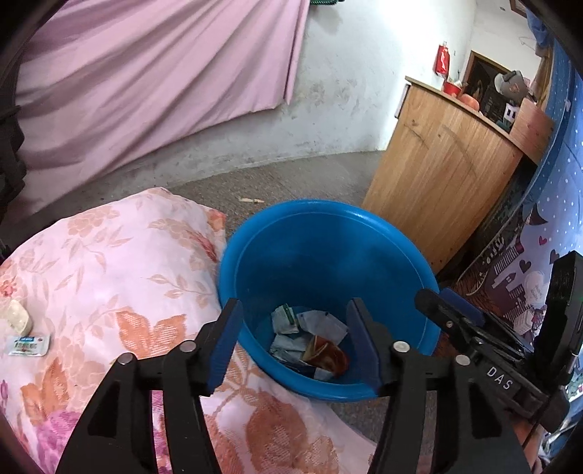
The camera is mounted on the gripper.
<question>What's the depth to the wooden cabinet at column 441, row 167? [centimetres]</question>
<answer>~53.2 centimetres</answer>
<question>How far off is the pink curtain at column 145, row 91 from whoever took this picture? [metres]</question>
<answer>~0.559 metres</answer>
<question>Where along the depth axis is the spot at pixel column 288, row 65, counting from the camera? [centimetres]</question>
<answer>~81.4 centimetres</answer>
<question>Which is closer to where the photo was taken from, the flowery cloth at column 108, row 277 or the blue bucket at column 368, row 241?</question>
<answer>the flowery cloth</answer>
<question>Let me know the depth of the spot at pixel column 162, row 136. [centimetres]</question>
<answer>~73.7 centimetres</answer>
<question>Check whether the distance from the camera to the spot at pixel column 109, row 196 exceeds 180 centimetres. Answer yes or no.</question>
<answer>no</answer>
